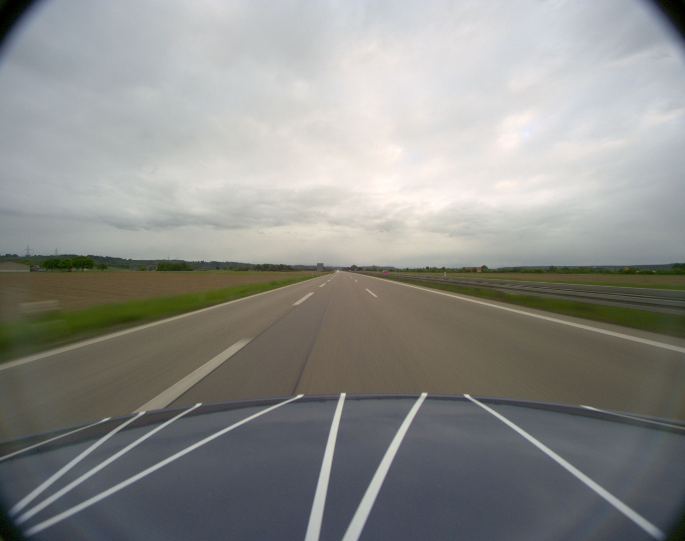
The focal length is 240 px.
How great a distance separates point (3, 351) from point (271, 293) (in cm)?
1369

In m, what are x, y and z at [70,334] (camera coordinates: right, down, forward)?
(-7.02, 1.58, 6.18)

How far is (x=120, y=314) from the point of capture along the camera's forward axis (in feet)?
27.3

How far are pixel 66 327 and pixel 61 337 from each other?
63 centimetres

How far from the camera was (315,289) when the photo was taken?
2087cm

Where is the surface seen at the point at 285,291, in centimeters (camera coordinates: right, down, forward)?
(-470, 150, 1953)

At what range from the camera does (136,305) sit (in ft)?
32.4

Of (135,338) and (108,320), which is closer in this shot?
(135,338)

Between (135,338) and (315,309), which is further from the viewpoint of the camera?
(315,309)

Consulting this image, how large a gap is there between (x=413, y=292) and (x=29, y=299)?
34.3m

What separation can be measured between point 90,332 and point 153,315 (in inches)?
94.1

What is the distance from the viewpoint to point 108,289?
32.5 metres

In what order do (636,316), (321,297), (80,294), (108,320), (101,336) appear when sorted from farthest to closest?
(80,294), (321,297), (108,320), (101,336), (636,316)

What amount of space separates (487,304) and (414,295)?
4.39m

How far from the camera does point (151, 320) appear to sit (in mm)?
8267

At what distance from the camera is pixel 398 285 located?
76.4 feet

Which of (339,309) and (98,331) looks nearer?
(98,331)

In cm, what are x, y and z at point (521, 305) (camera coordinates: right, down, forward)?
(710, 129, 965)

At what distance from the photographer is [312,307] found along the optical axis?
1080cm

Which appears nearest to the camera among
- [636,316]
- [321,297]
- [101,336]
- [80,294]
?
[636,316]

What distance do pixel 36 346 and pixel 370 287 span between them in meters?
17.9

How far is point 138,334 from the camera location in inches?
270

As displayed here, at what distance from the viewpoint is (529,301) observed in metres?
9.69
